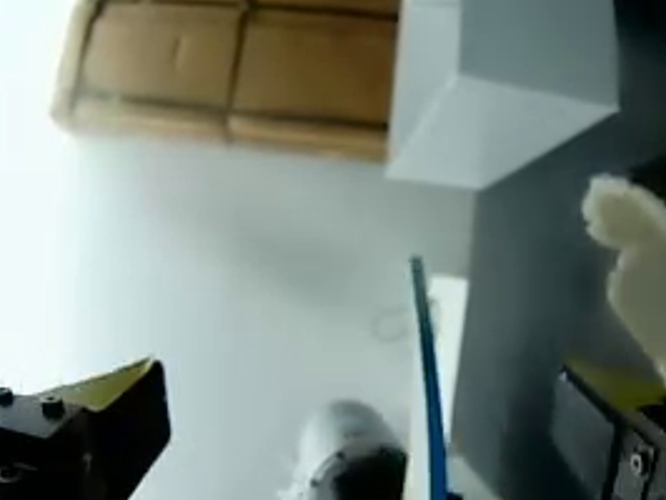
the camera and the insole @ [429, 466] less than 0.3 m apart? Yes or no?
yes

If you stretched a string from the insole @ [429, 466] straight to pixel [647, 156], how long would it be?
0.28 m

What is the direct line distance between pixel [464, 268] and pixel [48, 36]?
1.62 m

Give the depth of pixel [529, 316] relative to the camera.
0.52 m

